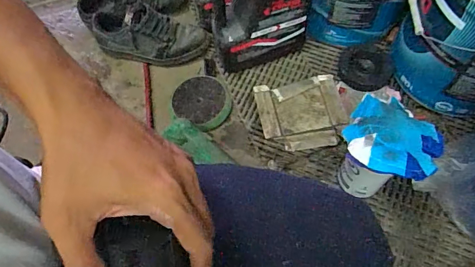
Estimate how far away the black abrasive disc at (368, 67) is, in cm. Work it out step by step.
Edge pixels: (336, 66), (394, 66)
Real size: about 13.0 cm
Size in the image = 394 - 336 = 58 px
Focal length: about 390 px
Distance = focal length * real size / size in the image = 390 * 13.0 / 58 = 87.4 cm
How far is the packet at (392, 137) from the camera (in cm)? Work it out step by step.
Edge pixels: (351, 112), (435, 171)
Real size: about 15.6 cm
Size in the image = sqrt((435 - 351)^2 + (171 - 112)^2) = 103 px
Distance = focal length * real size / size in the image = 390 * 15.6 / 103 = 59.1 cm
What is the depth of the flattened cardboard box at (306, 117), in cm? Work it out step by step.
Edge pixels: (260, 123), (345, 109)
Real size: about 18.8 cm
Size in the image = sqrt((345 - 260)^2 + (123 - 109)^2) = 86 px
Distance = focal length * real size / size in the image = 390 * 18.8 / 86 = 85.3 cm
